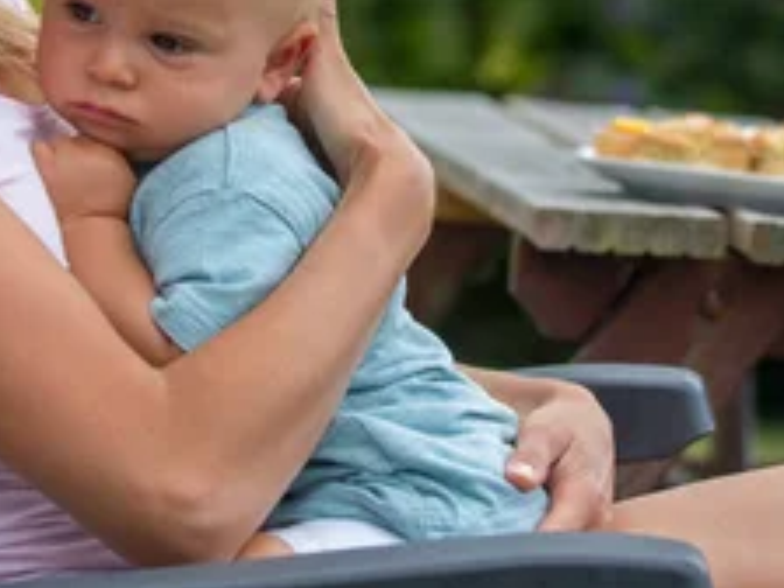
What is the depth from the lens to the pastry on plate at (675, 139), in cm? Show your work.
Edge pixels: (597, 131), (758, 146)
Actual span parallel to the image plane ≈ 16.8 cm
Apparent span = sqrt((758 - 597)^2 + (146 - 131)^2) = 162 px
Focal length ≈ 2620 px
Depth = focal length * actual span / apparent span = 2620 * 16.8 / 162 = 271.7 cm
